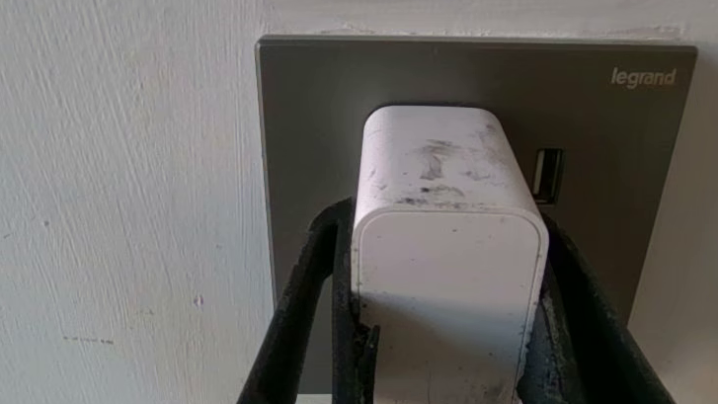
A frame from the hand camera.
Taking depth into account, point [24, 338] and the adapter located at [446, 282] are 5 in apart.
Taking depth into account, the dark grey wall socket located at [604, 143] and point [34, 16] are 5 in apart.
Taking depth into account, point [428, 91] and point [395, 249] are 2 in apart.
